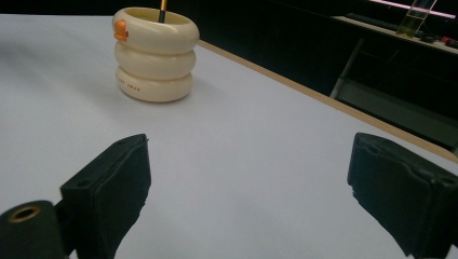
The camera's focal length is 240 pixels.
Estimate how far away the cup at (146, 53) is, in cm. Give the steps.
Physical span ≈ 9.9 cm
Edges: (115, 49), (196, 61)
Span in the image = √((196 − 115)² + (61 − 49)²) = 82 px
Distance from the camera = focal length × physical span / span in the image = 240 × 9.9 / 82 = 29.0 cm
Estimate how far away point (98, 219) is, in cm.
6.0
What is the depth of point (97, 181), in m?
0.061
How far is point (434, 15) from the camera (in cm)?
122.9
